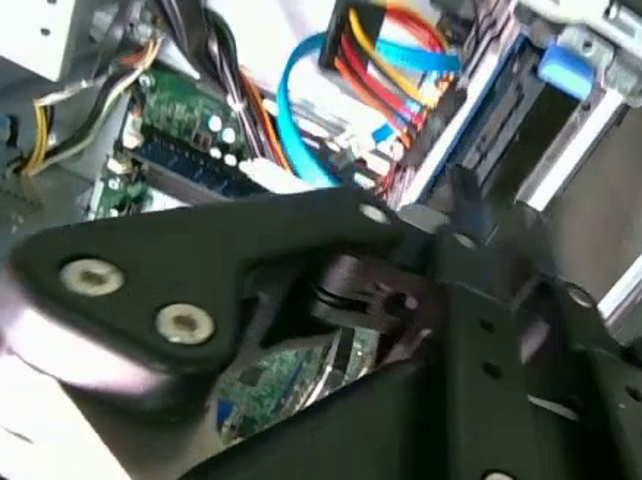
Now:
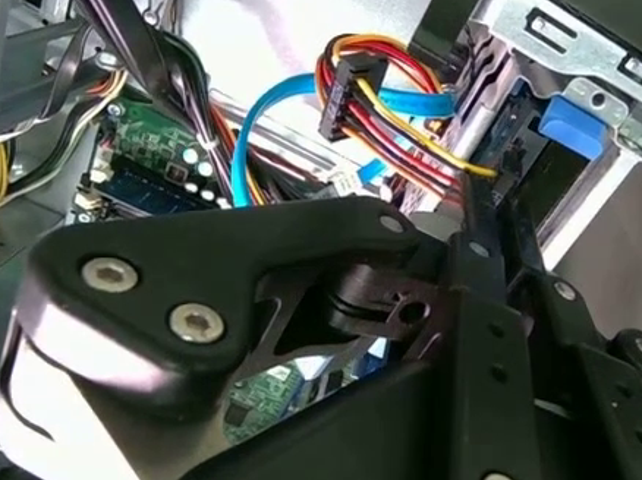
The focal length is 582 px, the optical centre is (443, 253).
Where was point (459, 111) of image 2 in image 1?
[466, 71]
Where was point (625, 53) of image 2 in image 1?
[608, 1]
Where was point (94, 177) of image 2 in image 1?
[126, 143]
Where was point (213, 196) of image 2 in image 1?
[235, 161]
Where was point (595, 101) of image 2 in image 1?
[585, 48]
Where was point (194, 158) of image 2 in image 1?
[218, 126]
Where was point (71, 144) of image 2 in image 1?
[103, 113]
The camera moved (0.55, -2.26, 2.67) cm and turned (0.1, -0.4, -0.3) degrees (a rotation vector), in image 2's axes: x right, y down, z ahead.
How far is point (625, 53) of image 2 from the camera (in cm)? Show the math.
Match in image 1: (608, 1)
Lens distortion: small
With the camera's turn undone = (608, 1) rotated by (-0.1, 0.4, 0.3) degrees = (614, 3)
Parallax in y = 3 − 53 = -50 px
Pixels from centre = 3 − 253 = -250 px
Depth = (focal length × move down − pixels from centre × move ahead) ÷ parallax = (582 × (-2.26) − (-250) × 2.67) ÷ (-50) = (-1315.32 − (-667.5)) ÷ (-50) = -647.82 ÷ (-50) = 13.0 cm
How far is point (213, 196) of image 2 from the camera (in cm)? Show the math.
Match in image 1: (235, 161)
Lens distortion: small
With the camera's turn undone = (235, 161) rotated by (-0.1, 0.4, 0.3) degrees = (240, 161)
Parallax in y = 161 − 196 = -35 px
Pixels from centre = 161 − 253 = -92 px
Depth = (focal length × move down − pixels from centre × move ahead) ÷ parallax = (582 × (-2.26) − (-92) × 2.67) ÷ (-35) = (-1315.32 − (-245.64)) ÷ (-35) = -1069.68 ÷ (-35) = 30.6 cm
